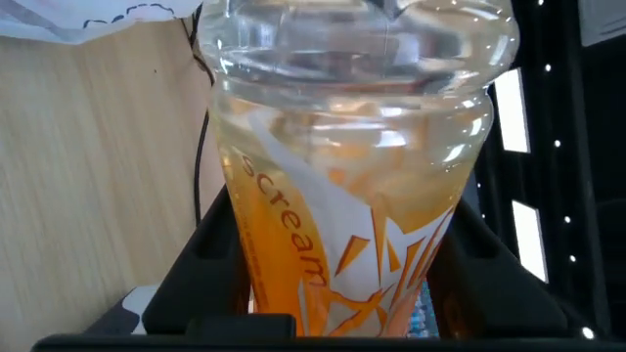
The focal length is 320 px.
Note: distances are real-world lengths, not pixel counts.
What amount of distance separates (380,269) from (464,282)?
0.019 meters

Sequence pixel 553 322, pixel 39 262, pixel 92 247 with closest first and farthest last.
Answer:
pixel 553 322, pixel 39 262, pixel 92 247

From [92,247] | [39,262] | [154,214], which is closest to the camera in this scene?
[39,262]

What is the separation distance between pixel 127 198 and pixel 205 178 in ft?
0.469

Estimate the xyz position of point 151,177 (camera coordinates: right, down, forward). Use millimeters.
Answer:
(-133, 1, 260)

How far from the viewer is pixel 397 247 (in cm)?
7.6

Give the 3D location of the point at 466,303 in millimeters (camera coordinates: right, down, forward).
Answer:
(34, 29, 72)

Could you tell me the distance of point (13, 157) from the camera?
0.151 m

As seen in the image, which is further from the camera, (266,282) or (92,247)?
(92,247)

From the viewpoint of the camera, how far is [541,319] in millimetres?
64

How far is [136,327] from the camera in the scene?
6.07 inches

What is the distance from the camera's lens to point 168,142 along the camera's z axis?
0.299 metres

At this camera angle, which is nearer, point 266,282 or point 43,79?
point 266,282

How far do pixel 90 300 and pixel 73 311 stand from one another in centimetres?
1.1

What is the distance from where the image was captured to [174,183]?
0.295 m

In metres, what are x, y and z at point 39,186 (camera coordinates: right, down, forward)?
(-0.139, 0.005, 0.161)

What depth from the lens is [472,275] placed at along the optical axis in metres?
0.075

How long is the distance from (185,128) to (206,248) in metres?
0.287

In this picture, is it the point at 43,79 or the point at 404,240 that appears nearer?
the point at 404,240

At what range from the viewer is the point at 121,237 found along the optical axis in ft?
0.693

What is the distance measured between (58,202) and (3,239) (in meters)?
0.033

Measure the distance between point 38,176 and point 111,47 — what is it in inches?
5.13

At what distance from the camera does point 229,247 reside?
0.084 meters
